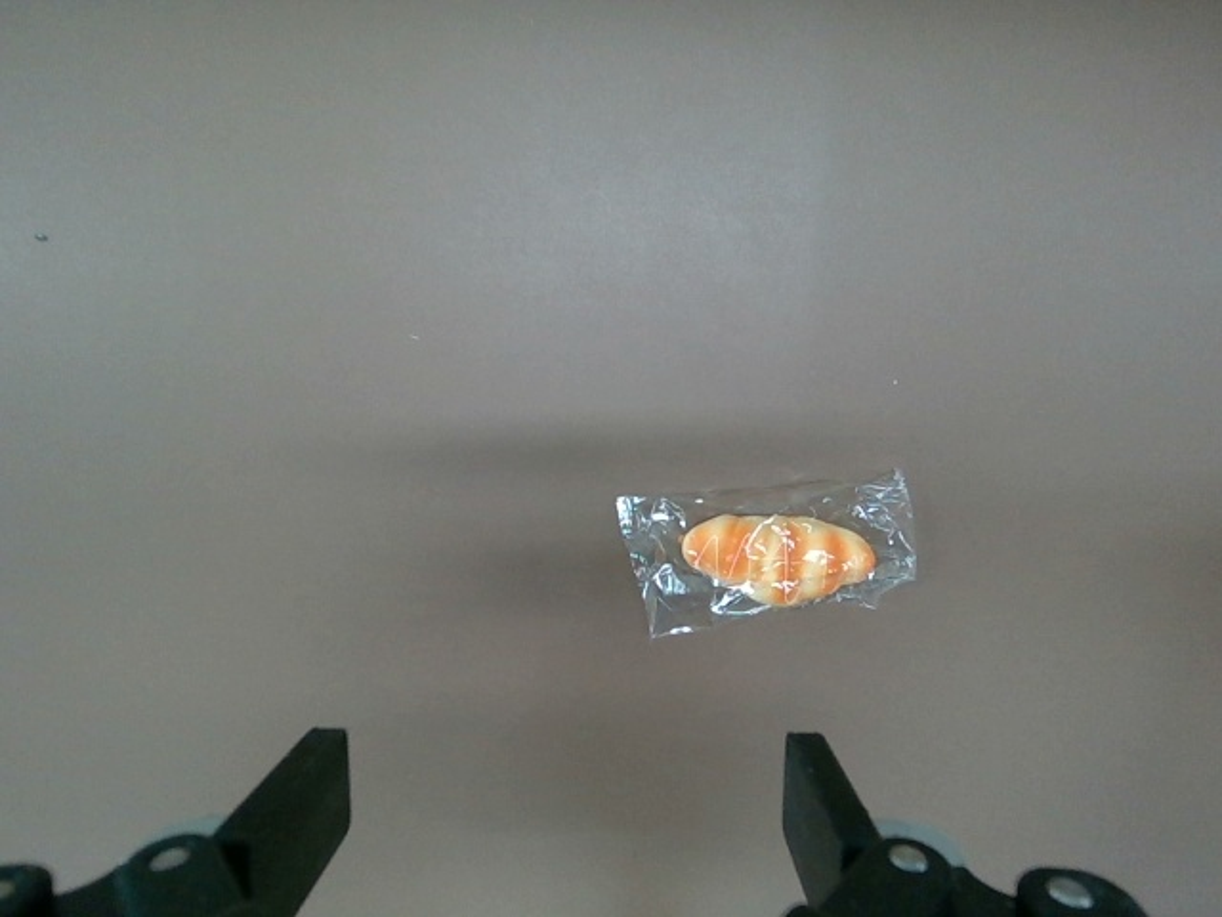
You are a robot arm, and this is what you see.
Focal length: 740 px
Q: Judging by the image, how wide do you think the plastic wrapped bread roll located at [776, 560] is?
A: 6.2 centimetres
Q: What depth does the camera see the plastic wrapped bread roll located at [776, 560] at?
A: 50.2 centimetres
